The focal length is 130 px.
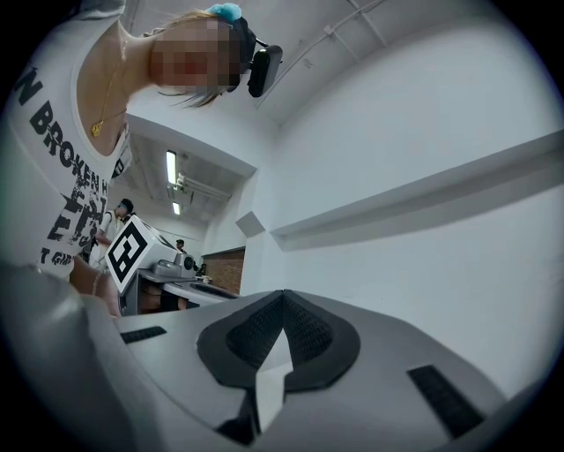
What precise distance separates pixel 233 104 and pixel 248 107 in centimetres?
25.9

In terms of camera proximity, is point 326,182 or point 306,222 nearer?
point 326,182

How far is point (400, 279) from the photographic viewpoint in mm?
455

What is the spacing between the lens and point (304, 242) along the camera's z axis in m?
1.011

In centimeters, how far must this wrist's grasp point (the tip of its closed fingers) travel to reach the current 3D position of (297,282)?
93.2

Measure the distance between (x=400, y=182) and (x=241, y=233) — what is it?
5.960 feet

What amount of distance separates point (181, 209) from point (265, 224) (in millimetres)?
6070

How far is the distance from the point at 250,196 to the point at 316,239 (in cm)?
75.0

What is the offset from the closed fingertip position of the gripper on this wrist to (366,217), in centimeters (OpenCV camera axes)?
(47.0, -8.9, 56.7)

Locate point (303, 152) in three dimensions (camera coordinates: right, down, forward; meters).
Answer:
(0.179, -0.634, 1.083)

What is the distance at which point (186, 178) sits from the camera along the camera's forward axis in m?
2.660

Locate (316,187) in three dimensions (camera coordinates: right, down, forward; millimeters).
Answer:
(217, -237, 832)

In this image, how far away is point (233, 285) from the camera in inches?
79.55

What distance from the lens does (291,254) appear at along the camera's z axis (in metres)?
1.090

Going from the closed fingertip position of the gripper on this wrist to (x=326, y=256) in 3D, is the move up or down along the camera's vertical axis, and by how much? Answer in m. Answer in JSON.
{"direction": "down", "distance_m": 0.155}

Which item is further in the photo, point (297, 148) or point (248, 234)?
point (248, 234)

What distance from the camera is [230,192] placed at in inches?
141.88

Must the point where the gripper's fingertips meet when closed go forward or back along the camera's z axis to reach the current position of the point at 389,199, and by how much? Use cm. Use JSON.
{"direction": "forward", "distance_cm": 42.5}

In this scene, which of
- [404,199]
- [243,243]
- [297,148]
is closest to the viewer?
[404,199]

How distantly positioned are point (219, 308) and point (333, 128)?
1182 millimetres

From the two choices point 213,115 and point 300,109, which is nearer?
point 213,115

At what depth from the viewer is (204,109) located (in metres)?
1.127

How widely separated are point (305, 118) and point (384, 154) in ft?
3.816

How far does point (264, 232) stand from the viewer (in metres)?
1.154

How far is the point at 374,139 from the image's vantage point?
56.6 centimetres

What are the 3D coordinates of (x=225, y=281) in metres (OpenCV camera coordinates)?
(-1.157, 1.135, 2.405)

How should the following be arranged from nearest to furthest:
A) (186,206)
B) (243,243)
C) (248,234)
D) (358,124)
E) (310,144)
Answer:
(358,124) → (310,144) → (248,234) → (243,243) → (186,206)
